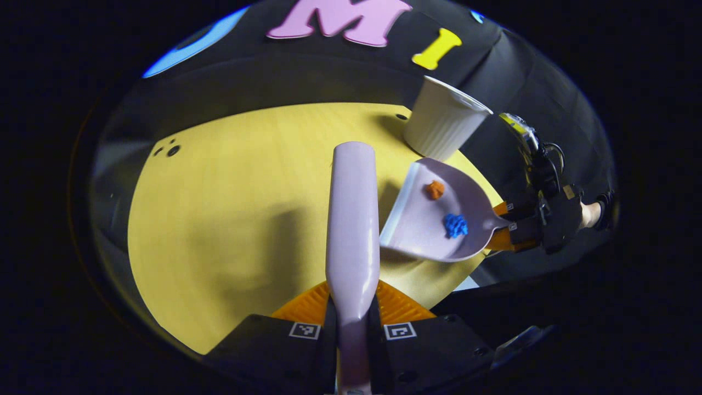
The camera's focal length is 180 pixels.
[request] Which is closer to where the photo was taken from, the bin at <444, 123> or the yellow desktop at <231, 219>?
[reply] the yellow desktop
[request] How far do you reckon the small broom at <352, 219> is from the yellow desktop at <231, 219>?
[reply] ~25.9 centimeters
[request] Of the two, the surface at <234, 270> and the small broom at <352, 219>, which is closest to the camera?
[reply] the small broom at <352, 219>
